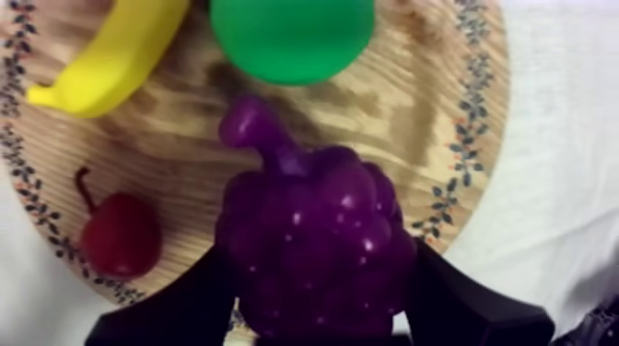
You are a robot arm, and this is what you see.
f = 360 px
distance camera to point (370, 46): 181 millimeters
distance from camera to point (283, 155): 110 millimeters
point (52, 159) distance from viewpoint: 181 millimeters
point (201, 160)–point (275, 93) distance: 57 millimeters
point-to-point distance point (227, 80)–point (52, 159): 124 millimeters
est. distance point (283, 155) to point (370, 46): 103 millimeters
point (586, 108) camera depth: 207 millimeters
